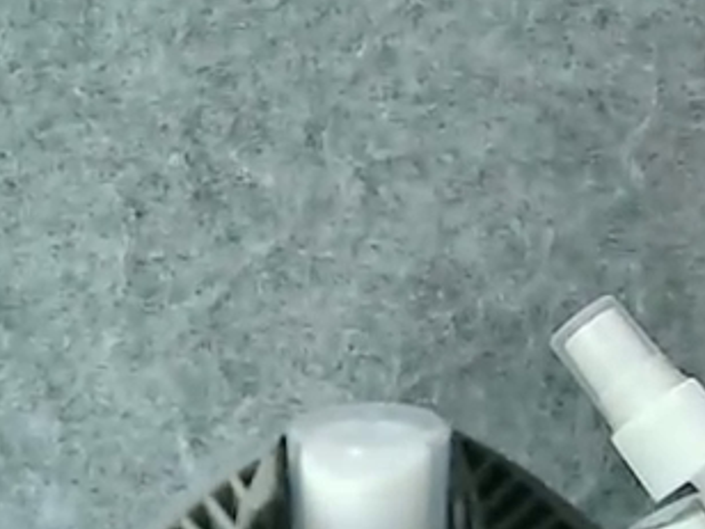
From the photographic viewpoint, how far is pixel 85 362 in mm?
239

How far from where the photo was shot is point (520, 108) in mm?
270

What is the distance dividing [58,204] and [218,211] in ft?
0.128

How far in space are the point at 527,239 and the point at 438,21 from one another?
0.072 m

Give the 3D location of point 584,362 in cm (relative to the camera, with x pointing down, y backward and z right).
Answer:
(2.2, -22.5, 5.1)

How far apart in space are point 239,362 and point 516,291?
0.219 ft

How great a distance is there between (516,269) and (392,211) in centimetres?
3.4

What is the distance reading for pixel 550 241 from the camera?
9.83 inches

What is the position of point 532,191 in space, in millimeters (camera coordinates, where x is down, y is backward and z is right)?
(-18, -257, 45)

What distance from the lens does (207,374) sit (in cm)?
23.6

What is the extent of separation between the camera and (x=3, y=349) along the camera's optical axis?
0.242m

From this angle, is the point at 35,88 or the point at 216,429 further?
the point at 35,88

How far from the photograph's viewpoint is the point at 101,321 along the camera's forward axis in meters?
0.244

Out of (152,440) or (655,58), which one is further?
(655,58)

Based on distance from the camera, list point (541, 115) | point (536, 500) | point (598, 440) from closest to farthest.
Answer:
1. point (536, 500)
2. point (598, 440)
3. point (541, 115)

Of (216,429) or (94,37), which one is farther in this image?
(94,37)

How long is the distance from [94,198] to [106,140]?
0.017 meters

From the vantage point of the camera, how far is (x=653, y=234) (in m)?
0.249

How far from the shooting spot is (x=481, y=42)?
28.2 centimetres

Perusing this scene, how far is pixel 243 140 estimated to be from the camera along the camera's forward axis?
269mm

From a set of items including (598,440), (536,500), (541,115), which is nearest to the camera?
(536,500)

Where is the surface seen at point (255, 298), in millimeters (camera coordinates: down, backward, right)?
(8, -245, -23)

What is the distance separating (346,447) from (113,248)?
14.2 centimetres
